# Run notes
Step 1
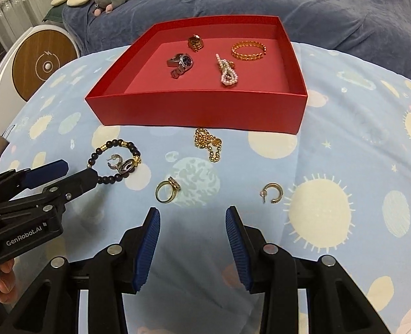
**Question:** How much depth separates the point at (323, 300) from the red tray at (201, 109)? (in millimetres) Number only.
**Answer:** 137

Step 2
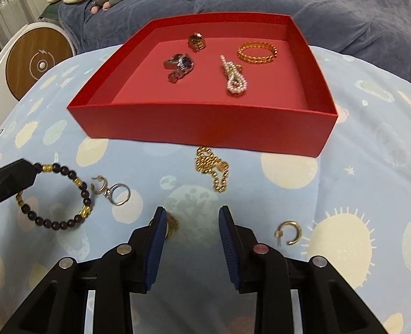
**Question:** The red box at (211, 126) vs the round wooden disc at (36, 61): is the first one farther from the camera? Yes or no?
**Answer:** No.

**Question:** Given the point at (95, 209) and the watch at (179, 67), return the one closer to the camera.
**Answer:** point at (95, 209)

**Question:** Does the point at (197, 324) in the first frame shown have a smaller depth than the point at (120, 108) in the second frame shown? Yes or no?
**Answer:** Yes.

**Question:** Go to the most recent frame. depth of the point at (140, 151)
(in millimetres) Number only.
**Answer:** 183

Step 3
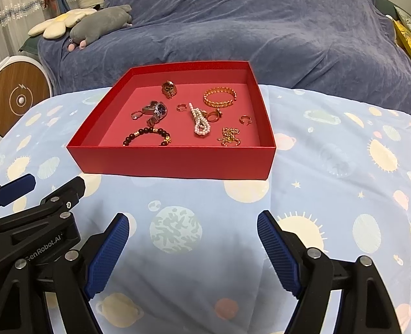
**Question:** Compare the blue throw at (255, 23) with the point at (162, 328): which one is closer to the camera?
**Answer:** point at (162, 328)

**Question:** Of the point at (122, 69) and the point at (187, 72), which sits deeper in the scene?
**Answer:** point at (122, 69)

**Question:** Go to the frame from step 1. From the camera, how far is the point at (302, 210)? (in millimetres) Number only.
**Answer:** 149

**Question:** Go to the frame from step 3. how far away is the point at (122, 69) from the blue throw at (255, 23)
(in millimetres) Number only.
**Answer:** 700

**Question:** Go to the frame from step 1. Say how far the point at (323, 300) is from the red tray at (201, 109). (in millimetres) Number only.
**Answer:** 176

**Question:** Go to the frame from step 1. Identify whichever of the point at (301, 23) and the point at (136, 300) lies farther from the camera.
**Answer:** point at (301, 23)

